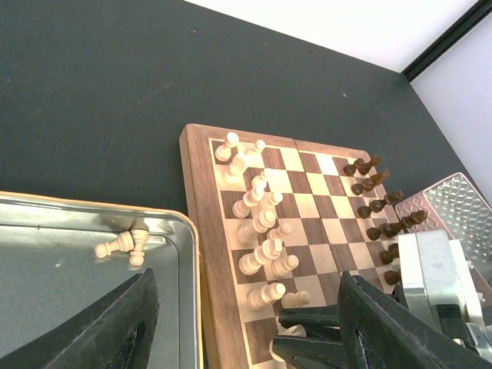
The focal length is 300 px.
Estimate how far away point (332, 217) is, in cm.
34.9
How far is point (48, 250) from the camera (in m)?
0.23
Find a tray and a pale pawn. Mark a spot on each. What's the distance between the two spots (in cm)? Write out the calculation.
Tray: pixel (54, 276), depth ≈ 21.8 cm
Pale pawn: pixel (265, 253), depth ≈ 23.3 cm
Difference across the image ≈ 15.6 cm
Depth difference = 23.3 - 21.8 = 1.5 cm
Total distance = √(difference across the image² + depth difference²) = √(15.6² + 1.5²) = 15.7 cm
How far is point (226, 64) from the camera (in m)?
0.45
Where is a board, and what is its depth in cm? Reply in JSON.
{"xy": [330, 244], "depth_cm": 32.8}
